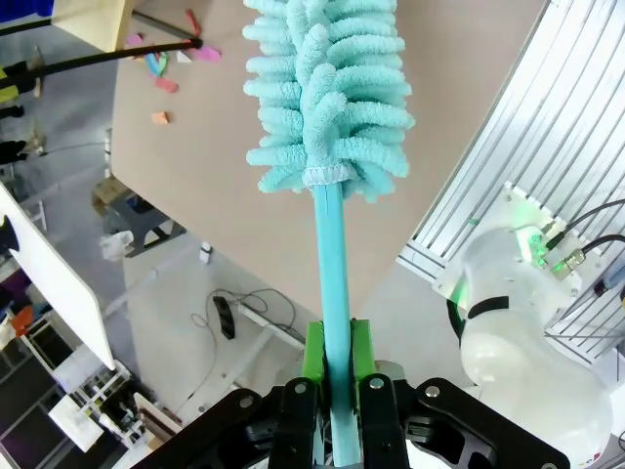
Which object has the greater depth, point (71, 97) or point (233, 115)?
A) point (71, 97)
B) point (233, 115)
Answer: A
I want to know how far point (16, 323) is from the camera.
A) 1.68 m
B) 3.61 m
Answer: B
In this image, which is closer: point (577, 60) or point (61, 426)?
A) point (577, 60)
B) point (61, 426)
Answer: A
